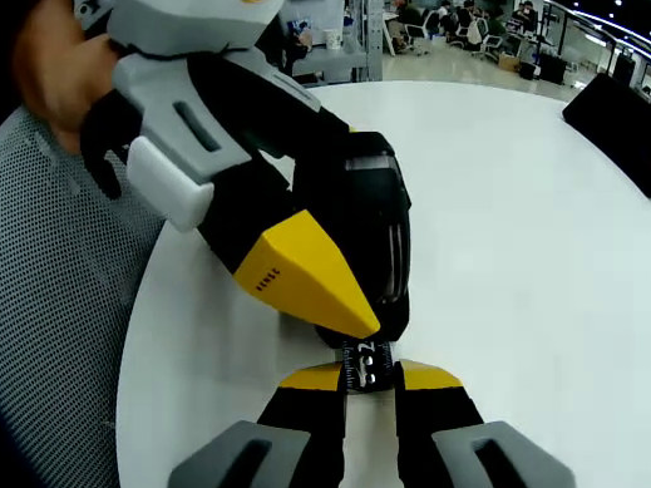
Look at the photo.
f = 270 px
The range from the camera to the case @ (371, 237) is 3.4 inches.
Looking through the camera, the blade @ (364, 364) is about 4.4 inches away.
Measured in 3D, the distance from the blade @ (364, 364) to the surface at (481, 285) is 3.4 inches.
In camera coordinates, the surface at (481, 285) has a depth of 5.5 inches.
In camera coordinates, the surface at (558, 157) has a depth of 8.4 inches.
